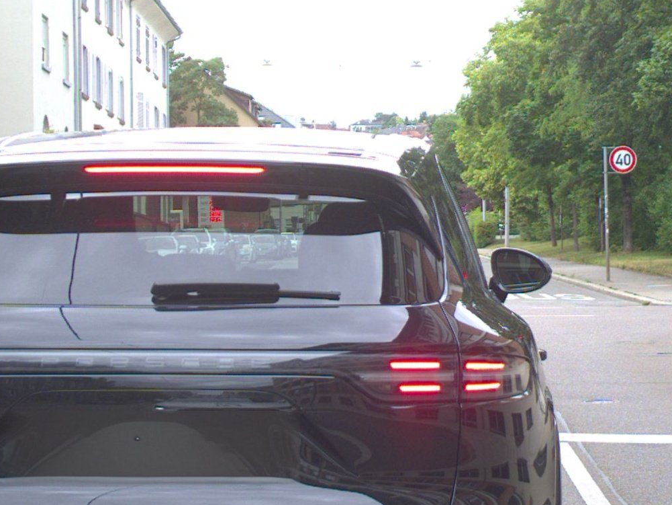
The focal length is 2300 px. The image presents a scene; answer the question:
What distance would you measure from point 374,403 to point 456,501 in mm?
301

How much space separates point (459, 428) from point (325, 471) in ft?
1.08

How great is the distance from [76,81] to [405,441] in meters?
68.4

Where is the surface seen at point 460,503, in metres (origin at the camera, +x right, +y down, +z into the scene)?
(0.29, 0.58, 5.35)

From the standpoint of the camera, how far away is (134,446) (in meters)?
5.36

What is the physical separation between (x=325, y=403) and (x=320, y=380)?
2.5 inches

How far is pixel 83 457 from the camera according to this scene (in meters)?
5.30

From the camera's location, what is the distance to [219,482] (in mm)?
5360

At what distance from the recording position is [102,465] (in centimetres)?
531

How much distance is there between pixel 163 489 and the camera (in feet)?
17.5

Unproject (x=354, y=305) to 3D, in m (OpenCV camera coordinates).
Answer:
(0.04, 0.12, 5.35)

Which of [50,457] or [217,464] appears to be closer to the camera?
[50,457]

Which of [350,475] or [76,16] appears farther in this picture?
[76,16]

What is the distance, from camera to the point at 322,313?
211 inches

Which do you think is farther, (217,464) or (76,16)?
(76,16)

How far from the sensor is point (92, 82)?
75.9m

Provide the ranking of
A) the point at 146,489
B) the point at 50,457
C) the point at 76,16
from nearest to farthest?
the point at 50,457
the point at 146,489
the point at 76,16

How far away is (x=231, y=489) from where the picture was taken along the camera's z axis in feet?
17.6

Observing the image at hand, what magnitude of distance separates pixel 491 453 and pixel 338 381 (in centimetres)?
41

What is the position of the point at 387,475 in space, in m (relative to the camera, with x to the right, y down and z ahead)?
(0.12, 0.51, 5.33)

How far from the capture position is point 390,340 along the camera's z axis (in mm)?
5418

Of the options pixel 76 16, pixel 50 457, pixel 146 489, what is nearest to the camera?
pixel 50 457

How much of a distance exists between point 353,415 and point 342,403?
0.05 meters
